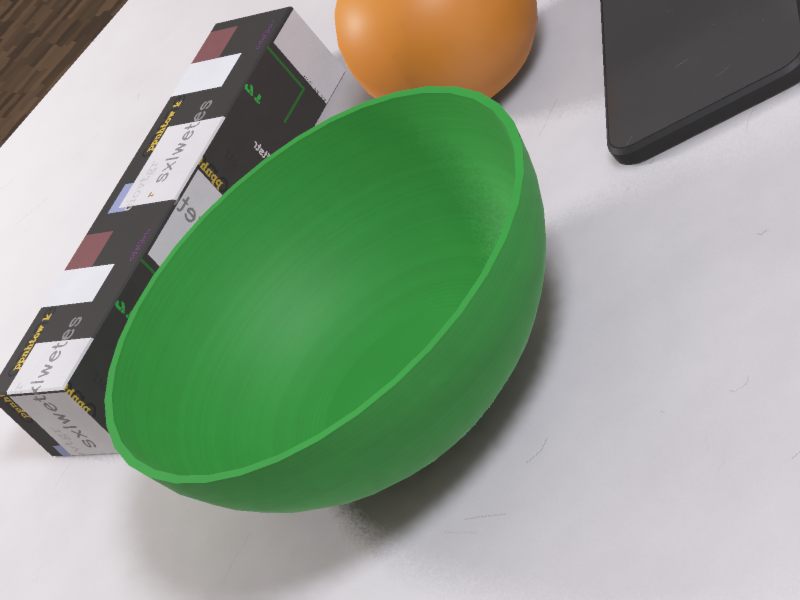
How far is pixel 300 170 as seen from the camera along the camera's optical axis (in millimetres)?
850

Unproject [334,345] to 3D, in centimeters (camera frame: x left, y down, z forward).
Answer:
(2.3, 1.6, 84.8)

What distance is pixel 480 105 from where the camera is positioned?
2.596 ft

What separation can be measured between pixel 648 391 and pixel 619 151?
0.113m

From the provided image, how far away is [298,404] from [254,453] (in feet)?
0.092

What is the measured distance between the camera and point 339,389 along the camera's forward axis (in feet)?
2.735

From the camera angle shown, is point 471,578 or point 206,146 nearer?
point 471,578

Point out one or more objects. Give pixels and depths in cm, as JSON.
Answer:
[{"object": "bowl", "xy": [337, 309], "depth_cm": 85.2}]

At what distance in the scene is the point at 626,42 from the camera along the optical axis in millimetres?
864

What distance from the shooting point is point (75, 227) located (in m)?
1.045

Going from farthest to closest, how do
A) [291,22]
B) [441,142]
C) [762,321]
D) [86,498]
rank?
[291,22] > [86,498] > [441,142] > [762,321]

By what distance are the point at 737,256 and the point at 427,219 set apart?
126mm

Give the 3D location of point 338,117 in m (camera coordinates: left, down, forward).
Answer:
(0.021, -0.063, 0.840)

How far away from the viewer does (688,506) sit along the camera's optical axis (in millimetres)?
695

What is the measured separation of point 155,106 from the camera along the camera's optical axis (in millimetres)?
1077

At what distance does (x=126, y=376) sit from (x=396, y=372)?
0.090 m

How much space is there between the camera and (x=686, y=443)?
2.342 feet

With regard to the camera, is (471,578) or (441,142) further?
(441,142)
